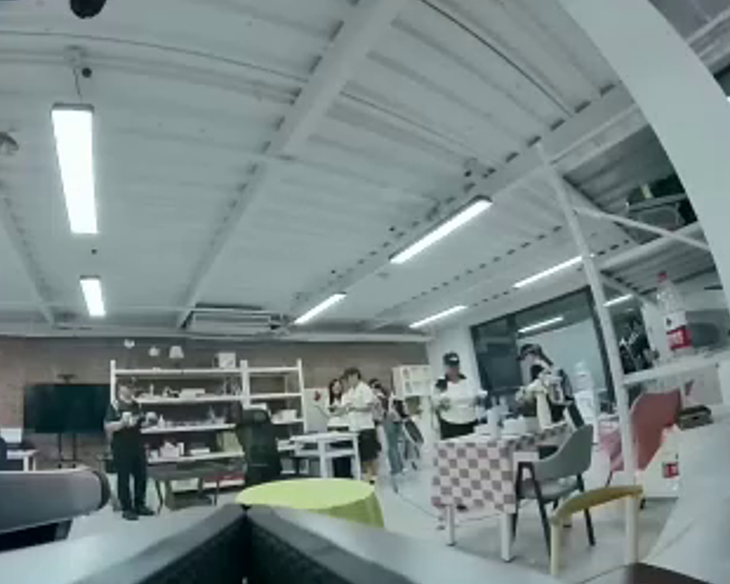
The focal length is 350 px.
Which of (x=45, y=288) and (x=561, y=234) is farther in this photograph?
(x=561, y=234)

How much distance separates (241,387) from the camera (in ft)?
15.930

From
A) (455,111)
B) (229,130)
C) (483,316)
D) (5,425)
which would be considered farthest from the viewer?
(483,316)

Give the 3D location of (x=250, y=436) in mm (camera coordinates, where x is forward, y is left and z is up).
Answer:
(3198, 1082, -1445)

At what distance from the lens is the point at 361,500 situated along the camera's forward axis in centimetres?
126.0

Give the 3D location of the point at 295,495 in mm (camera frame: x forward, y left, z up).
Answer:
(1349, 257, -869)

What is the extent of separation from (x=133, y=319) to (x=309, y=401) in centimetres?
298.0

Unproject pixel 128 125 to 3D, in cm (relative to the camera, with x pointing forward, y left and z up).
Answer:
(185.8, 143.2, 113.7)

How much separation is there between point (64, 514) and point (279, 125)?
253.7 cm

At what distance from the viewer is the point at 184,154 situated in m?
2.257

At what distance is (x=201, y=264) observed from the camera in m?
3.788

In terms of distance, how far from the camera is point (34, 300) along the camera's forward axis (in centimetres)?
332.7

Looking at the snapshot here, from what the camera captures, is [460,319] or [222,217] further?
[460,319]

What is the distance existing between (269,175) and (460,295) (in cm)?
389.5

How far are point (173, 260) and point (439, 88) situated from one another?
3033 millimetres

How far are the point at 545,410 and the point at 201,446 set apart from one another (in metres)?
4.279

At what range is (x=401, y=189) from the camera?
3.100 m

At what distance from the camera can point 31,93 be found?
52.07 inches

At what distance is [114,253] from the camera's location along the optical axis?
3070 mm

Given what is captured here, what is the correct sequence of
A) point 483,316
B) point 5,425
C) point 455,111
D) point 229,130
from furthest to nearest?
point 483,316, point 5,425, point 455,111, point 229,130

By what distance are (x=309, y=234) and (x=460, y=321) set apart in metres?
3.093

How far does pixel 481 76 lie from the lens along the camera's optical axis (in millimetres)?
2255

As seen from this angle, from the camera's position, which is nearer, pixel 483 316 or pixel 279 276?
pixel 279 276
